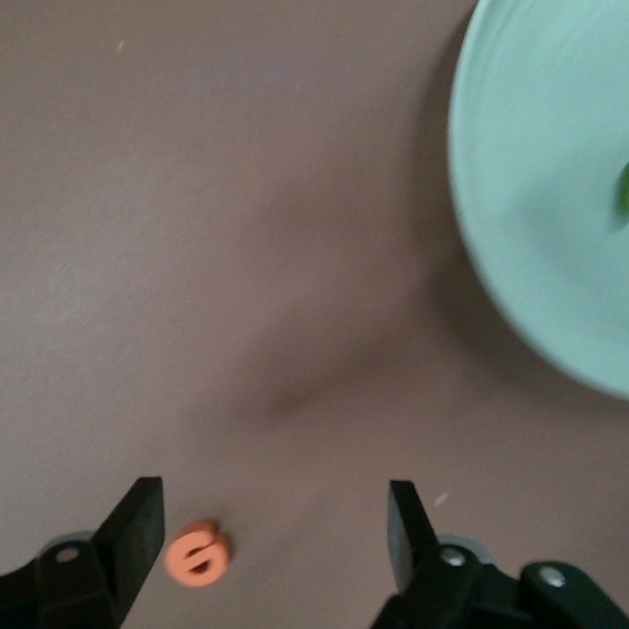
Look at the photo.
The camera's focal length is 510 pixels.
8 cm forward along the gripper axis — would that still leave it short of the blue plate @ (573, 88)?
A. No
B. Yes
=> A
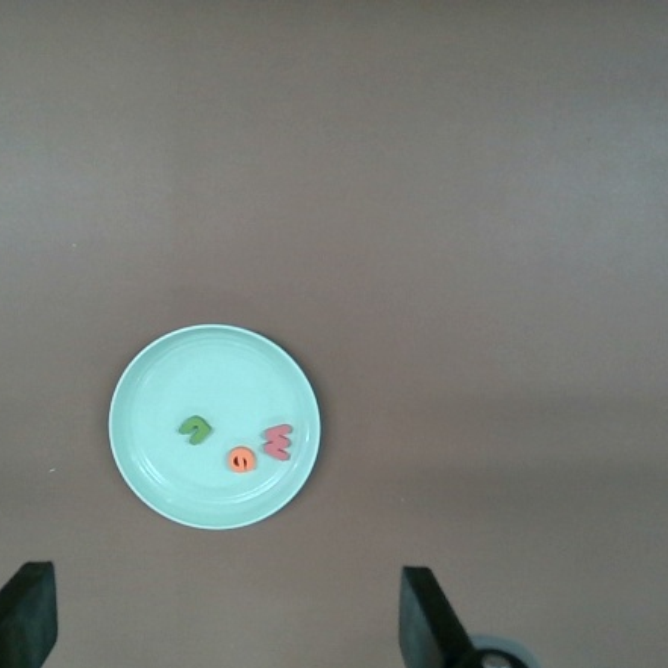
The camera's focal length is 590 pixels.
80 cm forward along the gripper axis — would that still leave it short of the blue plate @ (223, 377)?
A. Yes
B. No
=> B
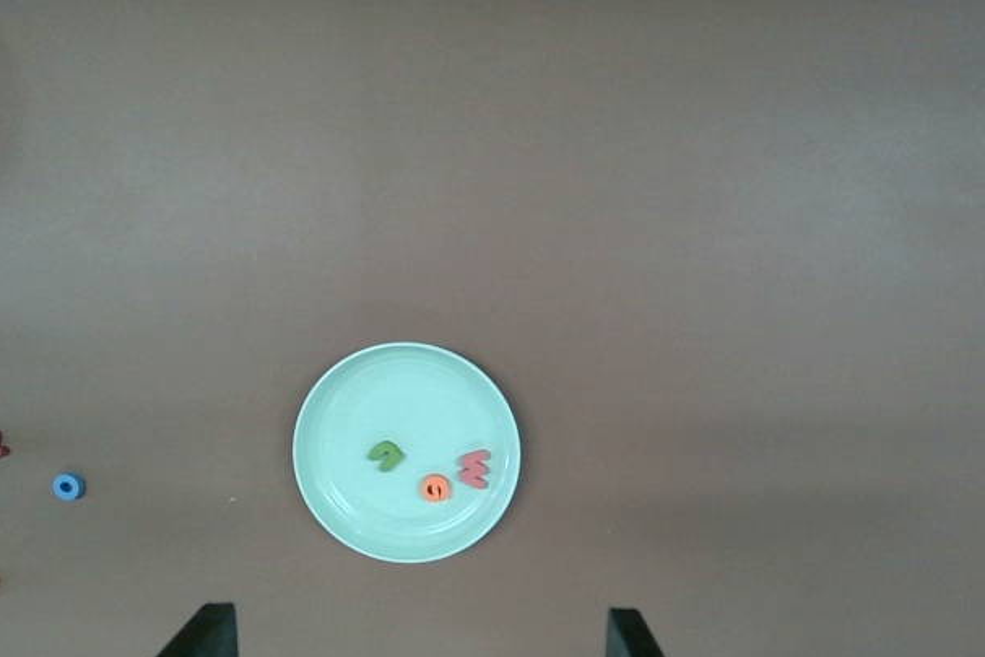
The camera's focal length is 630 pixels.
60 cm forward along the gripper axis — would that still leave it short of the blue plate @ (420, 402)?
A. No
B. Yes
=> A
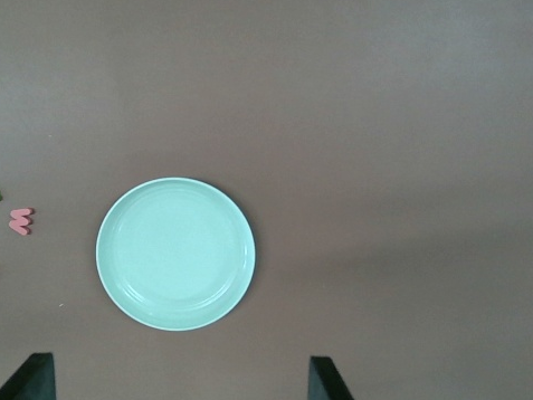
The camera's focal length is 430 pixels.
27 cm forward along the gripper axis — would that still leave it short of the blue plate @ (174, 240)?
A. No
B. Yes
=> B
